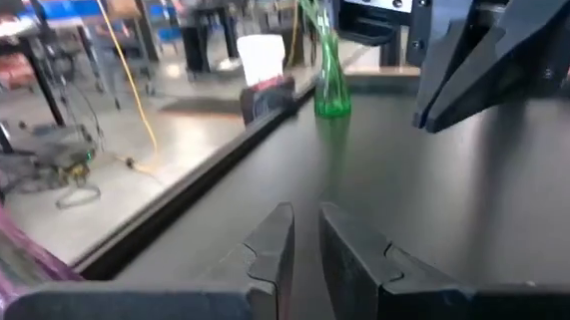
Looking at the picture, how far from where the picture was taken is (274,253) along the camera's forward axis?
69 millimetres

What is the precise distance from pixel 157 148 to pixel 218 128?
53.8 cm

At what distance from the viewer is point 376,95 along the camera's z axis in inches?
24.41

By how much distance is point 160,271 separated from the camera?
0.277 meters

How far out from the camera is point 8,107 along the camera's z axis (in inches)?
141.12

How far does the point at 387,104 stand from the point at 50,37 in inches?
115.72

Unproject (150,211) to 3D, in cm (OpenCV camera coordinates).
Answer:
(-13.9, 5.3, 32.8)

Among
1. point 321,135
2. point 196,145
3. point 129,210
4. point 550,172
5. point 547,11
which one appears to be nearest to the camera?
point 547,11

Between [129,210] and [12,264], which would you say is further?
[129,210]

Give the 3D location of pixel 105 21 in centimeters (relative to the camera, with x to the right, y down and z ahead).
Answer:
(-195.0, -150.5, 342.6)

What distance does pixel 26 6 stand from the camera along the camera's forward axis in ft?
8.044

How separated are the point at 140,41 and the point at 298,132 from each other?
13.236 feet

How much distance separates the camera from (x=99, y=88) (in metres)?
4.191

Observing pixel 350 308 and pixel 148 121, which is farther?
pixel 148 121

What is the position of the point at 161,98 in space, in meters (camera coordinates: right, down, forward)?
(-1.480, -0.739, 3.815)

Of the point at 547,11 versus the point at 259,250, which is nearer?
the point at 259,250

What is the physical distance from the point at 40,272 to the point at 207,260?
0.445 ft

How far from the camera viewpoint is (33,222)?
5.907ft

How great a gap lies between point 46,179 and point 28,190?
14.2cm

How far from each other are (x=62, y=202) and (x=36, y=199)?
8.51 inches

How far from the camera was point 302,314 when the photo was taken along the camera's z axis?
0.744ft

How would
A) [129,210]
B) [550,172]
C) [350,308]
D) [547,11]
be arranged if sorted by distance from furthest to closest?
[129,210], [550,172], [547,11], [350,308]

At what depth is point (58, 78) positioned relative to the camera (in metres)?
3.180
